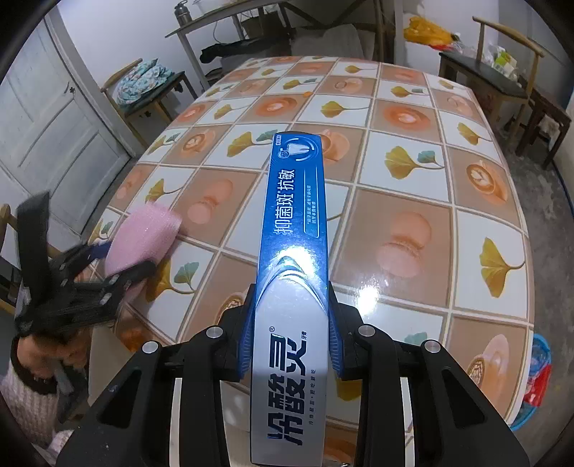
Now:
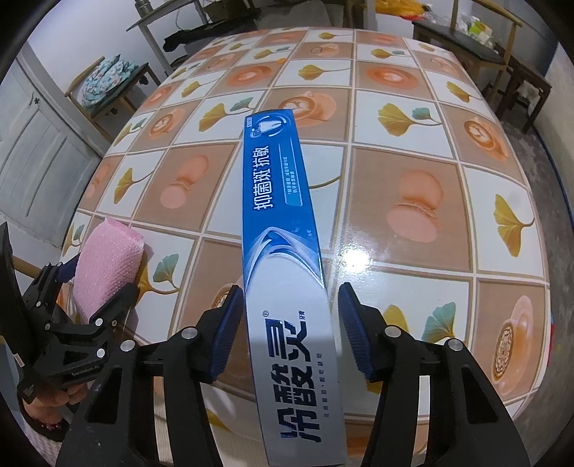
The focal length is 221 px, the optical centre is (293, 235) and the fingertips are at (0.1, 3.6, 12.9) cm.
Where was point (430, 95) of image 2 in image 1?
[439, 137]
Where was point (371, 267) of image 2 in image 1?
[355, 294]
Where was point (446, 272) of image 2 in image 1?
[422, 305]
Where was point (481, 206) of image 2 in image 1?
[467, 248]
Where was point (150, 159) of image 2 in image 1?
[181, 175]
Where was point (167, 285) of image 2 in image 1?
[185, 287]
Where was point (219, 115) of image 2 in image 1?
[246, 143]
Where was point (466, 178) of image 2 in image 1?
[458, 221]
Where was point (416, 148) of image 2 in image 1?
[414, 191]
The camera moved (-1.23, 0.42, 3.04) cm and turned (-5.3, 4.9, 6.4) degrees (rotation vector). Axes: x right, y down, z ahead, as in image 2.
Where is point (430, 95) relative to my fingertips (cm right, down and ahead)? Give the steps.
In image 1: (439, 137)
Lens distortion: too large to triangulate
Depth by eye ≈ 18.2 cm
Right of the camera ≈ 16.0 cm
Down from the camera ≈ -16.4 cm
Offset = (right, down, depth) - fingertips = (16.0, -16.4, 18.2) - (0.1, 3.6, 12.9) = (15.9, -20.0, 5.3) cm
Between the fingers? no
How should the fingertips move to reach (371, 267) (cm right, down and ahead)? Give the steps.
In image 1: (355, 294)
Lens distortion: small
With the camera's turn undone = (355, 294) rotated by (5.3, -4.9, -6.4) degrees = (339, 266)
Parallax in x = 339 - 371 = -32 px
Pixels from centre = 339 - 293 = 46 px
Depth = (focal length · move right - pixels from centre · move ahead) / parallax = (221 · (-1.23) - 46 · 3.04) / (-32) = (-271.83 - 139.84) / (-32) = -411.67 / (-32) = 12.9 cm
Right of the camera ≈ 4.7 cm
Down from the camera ≈ 2.0 cm
Offset = (right, down, depth) - fingertips = (4.7, 2.0, 12.9) - (0.1, 3.6, 12.9) = (4.6, -1.6, 0.0) cm
Between the fingers? maybe
